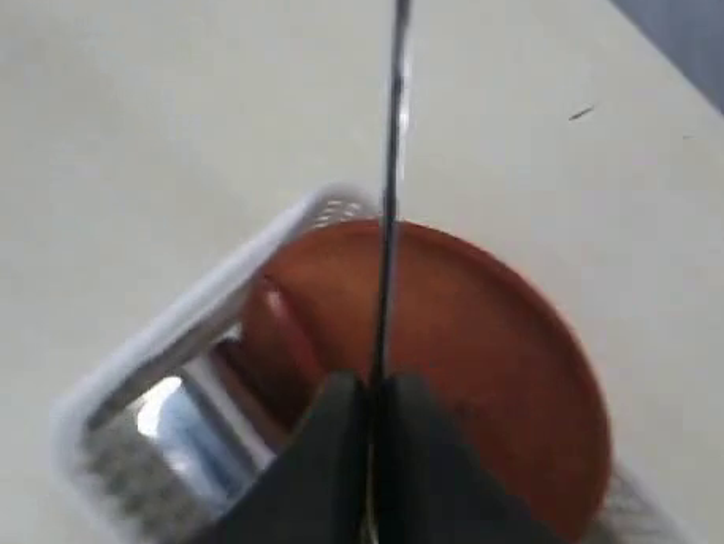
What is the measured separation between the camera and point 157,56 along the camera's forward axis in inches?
14.54

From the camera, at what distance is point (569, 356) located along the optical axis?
0.255m

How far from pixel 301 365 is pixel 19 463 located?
0.131m

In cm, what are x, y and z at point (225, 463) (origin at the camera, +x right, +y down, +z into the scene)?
(-4.7, 6.7, 27.5)

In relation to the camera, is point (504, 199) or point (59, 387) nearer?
point (59, 387)

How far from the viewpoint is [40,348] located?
12.88 inches

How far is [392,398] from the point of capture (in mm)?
107

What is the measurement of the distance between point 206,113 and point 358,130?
7.6cm

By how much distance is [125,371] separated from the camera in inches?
10.37

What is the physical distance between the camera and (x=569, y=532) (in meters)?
0.261

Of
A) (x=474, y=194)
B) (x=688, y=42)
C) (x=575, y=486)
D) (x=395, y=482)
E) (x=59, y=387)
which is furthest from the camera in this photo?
(x=688, y=42)

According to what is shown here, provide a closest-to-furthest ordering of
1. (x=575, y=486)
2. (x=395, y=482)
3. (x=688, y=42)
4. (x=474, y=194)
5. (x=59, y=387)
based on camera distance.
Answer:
(x=395, y=482) < (x=575, y=486) < (x=59, y=387) < (x=474, y=194) < (x=688, y=42)

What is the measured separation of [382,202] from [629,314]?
14.3 cm

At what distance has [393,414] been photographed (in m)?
0.102

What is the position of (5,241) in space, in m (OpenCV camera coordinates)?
(-0.151, -0.013, 0.332)

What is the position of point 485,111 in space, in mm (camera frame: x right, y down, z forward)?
(66, -86, 415)

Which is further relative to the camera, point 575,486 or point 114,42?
point 114,42

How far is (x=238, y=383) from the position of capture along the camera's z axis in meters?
0.285

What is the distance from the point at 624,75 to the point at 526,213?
0.112m

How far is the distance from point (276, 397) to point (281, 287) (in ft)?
0.133

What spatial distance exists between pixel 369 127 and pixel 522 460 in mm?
195

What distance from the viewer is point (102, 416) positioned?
26.7cm

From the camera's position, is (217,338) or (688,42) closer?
(217,338)
